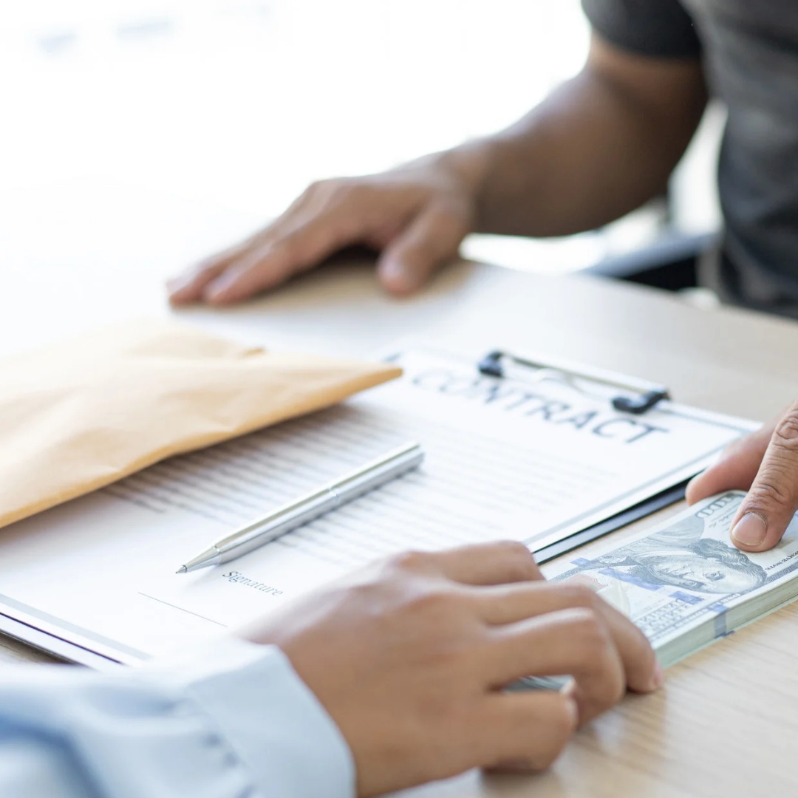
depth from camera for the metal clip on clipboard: About 88.8 centimetres.
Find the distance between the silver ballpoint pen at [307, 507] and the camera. About 76.2 centimetres.
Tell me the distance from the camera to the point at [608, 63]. About 130.8 centimetres.
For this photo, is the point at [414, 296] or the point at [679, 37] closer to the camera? The point at [414, 296].
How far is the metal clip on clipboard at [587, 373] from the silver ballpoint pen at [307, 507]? About 20.1 centimetres.
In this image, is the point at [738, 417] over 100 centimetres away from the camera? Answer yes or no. No.
